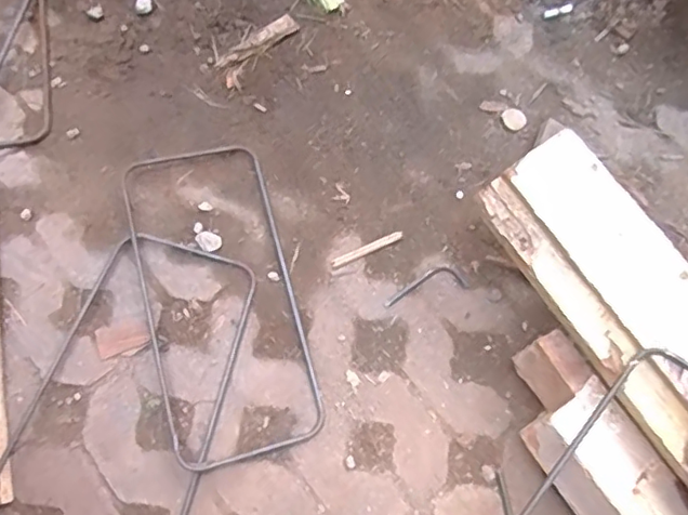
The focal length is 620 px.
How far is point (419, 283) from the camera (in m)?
0.698
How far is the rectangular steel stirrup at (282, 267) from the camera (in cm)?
68.1
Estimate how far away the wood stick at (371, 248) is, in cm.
71.2
